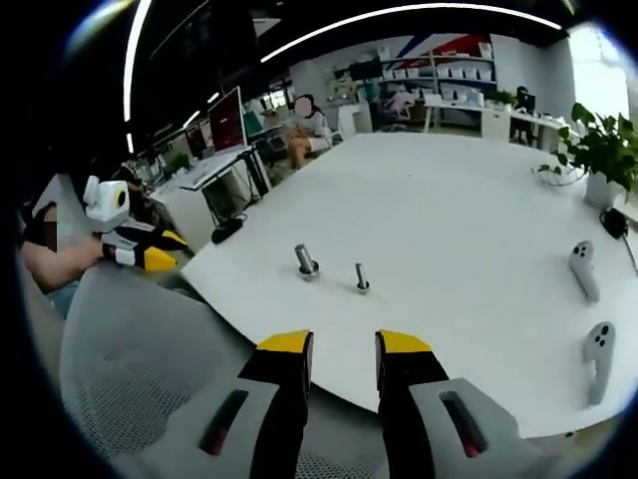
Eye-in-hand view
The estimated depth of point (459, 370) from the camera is 19 cm.
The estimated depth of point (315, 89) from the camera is 460 cm.
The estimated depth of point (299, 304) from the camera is 34 cm.
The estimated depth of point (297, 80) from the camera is 438 cm.
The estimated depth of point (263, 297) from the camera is 37 cm.
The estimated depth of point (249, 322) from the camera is 33 cm.
